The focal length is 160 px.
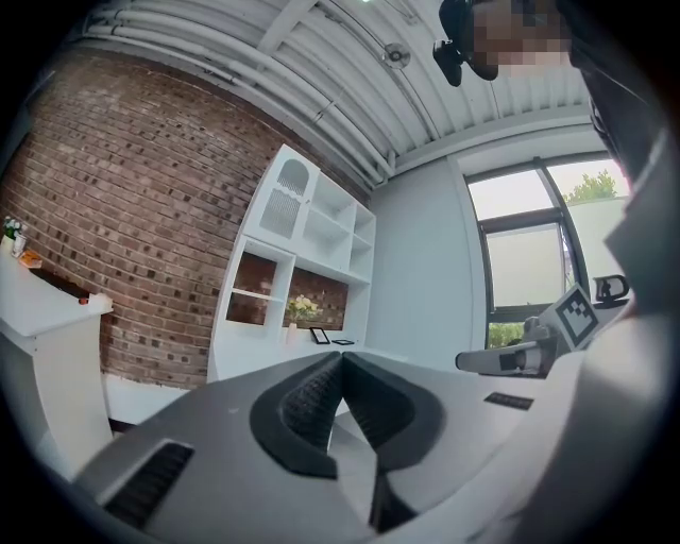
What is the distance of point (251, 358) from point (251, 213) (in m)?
0.620

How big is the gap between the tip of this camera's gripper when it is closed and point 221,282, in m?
0.973

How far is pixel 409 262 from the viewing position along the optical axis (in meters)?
1.376

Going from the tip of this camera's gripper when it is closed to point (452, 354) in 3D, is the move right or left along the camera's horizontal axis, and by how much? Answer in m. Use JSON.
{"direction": "right", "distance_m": 0.798}

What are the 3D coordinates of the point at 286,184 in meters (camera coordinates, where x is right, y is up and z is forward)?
(-0.302, 0.494, 0.839)

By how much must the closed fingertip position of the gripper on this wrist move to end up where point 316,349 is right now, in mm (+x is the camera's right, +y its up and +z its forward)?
(-141, -414, 770)

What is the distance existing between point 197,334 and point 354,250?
1.312 meters

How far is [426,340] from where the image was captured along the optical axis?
3.539 ft

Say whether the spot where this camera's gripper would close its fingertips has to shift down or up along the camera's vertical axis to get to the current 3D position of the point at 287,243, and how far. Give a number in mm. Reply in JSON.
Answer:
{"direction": "up", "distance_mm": 185}

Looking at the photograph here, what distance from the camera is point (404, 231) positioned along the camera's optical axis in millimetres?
1512

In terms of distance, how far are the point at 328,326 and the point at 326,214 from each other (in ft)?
3.151

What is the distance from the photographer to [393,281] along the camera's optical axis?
143.3 centimetres

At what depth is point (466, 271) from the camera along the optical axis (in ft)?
3.345

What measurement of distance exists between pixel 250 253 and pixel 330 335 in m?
0.837

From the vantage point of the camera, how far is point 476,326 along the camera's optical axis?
86.9 centimetres

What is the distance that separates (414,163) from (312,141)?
45.19 inches

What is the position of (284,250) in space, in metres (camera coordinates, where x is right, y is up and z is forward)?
(-0.275, 0.098, 0.782)

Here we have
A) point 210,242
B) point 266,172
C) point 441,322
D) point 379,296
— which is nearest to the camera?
point 210,242

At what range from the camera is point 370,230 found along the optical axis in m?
1.419

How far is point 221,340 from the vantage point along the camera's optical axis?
537mm

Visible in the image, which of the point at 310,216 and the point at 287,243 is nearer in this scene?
the point at 287,243

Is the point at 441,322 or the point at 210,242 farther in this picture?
the point at 441,322

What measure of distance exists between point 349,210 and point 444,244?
33.53 inches

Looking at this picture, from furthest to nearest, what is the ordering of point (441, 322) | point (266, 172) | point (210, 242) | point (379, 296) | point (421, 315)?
point (379, 296) → point (421, 315) → point (441, 322) → point (266, 172) → point (210, 242)

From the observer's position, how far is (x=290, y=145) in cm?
119.5

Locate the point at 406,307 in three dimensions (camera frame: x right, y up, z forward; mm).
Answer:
(572, -321, 1275)
